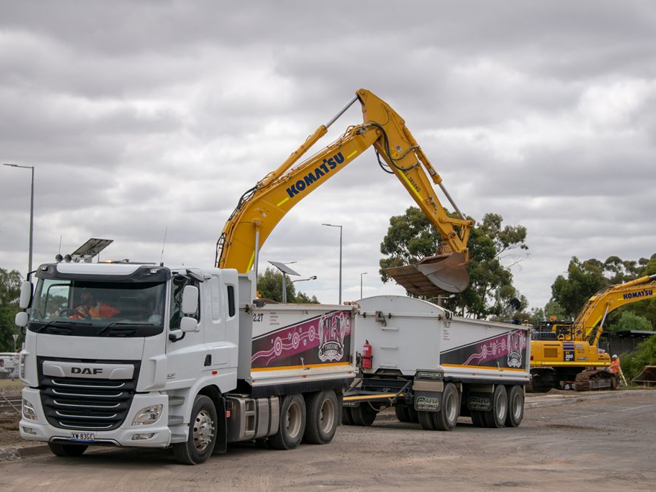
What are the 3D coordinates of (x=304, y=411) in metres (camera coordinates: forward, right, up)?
(17.05, -0.43, -3.10)

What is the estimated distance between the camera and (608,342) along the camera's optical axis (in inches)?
2912

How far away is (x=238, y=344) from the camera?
50.0 feet

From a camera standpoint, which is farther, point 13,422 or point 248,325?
point 13,422

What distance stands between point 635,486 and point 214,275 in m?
7.01

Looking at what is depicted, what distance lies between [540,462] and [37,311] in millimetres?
8534

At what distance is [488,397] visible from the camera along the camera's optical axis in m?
23.6

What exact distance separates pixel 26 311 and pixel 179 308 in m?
2.38

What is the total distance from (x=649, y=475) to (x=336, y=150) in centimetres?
1112

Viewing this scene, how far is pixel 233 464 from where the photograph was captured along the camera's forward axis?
14274mm

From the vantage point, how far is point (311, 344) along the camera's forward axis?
56.9 feet

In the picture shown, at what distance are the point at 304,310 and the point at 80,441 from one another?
5318 millimetres

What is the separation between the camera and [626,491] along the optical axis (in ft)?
40.3

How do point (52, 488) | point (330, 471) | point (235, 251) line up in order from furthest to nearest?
point (235, 251) > point (330, 471) > point (52, 488)

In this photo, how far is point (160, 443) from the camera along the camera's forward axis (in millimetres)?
12916

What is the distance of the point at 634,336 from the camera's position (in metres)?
70.9

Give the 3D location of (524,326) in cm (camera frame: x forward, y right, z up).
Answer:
(2588, 561, -229)

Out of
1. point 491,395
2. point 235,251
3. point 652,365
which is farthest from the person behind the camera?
point 652,365

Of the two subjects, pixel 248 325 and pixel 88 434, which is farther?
pixel 248 325

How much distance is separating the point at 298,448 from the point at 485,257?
43.7 meters

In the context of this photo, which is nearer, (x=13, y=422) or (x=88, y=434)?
(x=88, y=434)

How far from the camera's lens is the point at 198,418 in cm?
1386

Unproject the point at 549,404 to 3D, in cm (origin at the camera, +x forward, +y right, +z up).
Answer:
(3361, 822, -587)
